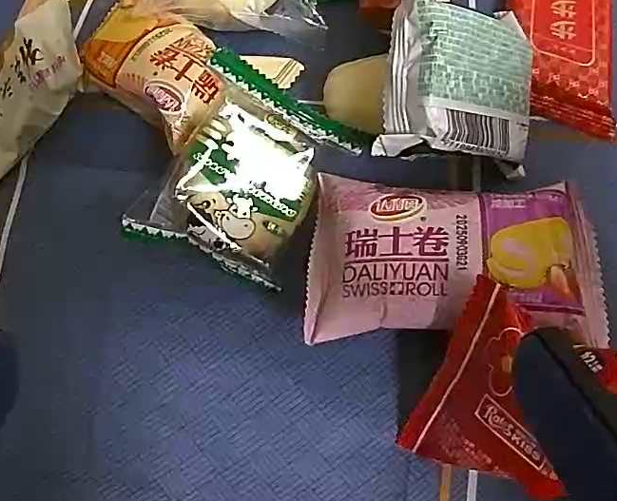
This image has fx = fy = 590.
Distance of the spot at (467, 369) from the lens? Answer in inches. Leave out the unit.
6.9
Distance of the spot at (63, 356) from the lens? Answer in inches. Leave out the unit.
8.9
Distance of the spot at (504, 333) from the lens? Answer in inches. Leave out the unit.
6.5
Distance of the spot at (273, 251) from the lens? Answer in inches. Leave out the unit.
8.6
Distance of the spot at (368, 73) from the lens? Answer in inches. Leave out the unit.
9.0
